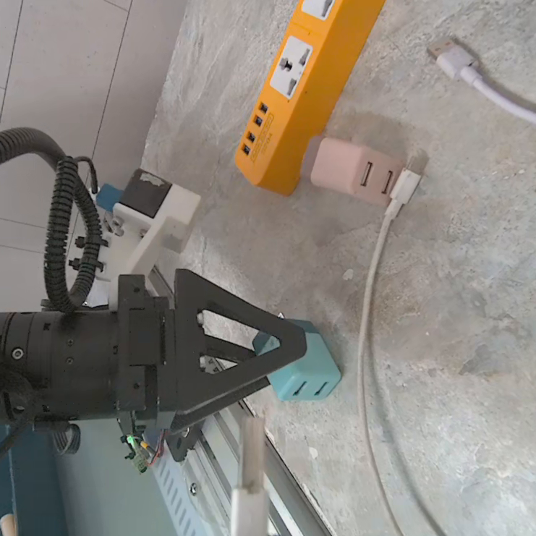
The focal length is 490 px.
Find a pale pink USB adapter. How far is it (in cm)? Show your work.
Position in the image: (354, 170)
Endpoints: (306, 155), (395, 183)
Span in pixels = sqrt((395 - 306)^2 + (183 - 155)^2) = 93 px
Actual span: about 5.4 cm
Distance from the camera = focal length * actual span / span in pixels = 490 * 5.4 / 93 = 28.5 cm
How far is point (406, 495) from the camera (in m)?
0.258
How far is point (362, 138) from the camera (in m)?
0.317
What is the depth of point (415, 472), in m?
0.254
